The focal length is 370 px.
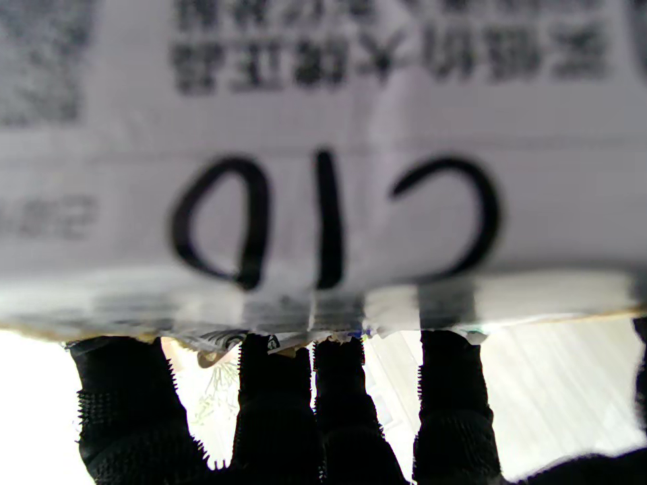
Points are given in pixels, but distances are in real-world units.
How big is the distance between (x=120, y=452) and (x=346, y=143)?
8.2cm

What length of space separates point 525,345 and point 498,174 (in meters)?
0.60

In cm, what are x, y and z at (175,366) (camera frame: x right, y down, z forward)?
(-18.5, 15.7, 48.1)

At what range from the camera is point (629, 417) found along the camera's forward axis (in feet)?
1.65

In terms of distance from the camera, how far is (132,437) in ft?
0.28

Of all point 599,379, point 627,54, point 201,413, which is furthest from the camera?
point 599,379

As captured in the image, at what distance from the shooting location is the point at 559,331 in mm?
553

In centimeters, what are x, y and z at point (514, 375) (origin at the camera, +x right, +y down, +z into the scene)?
(28.0, 19.5, 51.1)

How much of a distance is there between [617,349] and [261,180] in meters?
0.73

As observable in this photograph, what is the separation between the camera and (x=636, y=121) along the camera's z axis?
0.04m

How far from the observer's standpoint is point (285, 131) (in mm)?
42

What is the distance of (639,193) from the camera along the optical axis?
0.126ft

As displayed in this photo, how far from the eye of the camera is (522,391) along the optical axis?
503 mm

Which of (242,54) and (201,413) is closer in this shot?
(242,54)

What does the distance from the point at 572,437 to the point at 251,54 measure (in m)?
0.64

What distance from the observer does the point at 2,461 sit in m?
0.40

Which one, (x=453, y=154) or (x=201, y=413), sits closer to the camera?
(x=453, y=154)

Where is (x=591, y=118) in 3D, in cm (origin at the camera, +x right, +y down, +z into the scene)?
(2.9, -1.4, 3.8)

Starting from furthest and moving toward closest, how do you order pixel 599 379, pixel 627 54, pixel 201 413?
pixel 599 379 > pixel 201 413 > pixel 627 54

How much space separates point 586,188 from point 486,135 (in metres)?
0.01

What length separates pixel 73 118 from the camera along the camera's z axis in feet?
0.14
